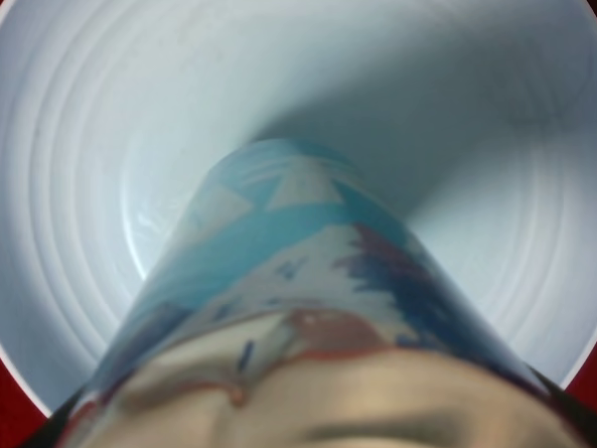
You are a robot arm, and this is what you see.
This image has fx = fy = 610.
### Camera-to-plate near column 86, row 133 range? Report lengths in centimetres.
21 cm

### Camera-to-surface at column 586, row 67 range? Report lengths in centimetres.
20 cm

### Camera-to-surface at column 359, row 52 range? Report lengths in centimetres.
21 cm

### Camera-to-surface at column 299, row 126 range? Report lengths in centimetres.
22 cm

### Camera-to-surface at column 158, row 58 range? Report lengths in centimetres.
21 cm

### Camera-to-surface at column 381, row 152 range? Report lengths in centimetres.
22 cm

